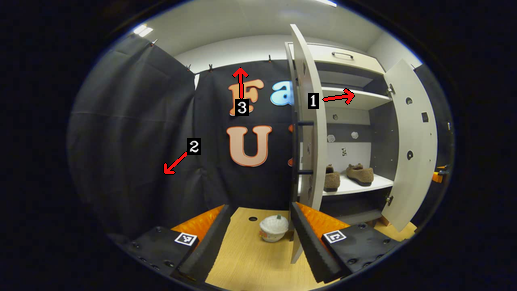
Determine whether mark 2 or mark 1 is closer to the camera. mark 1
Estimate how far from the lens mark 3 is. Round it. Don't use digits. ninety-five centimetres
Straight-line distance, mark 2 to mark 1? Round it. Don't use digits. one hundred twenty centimetres
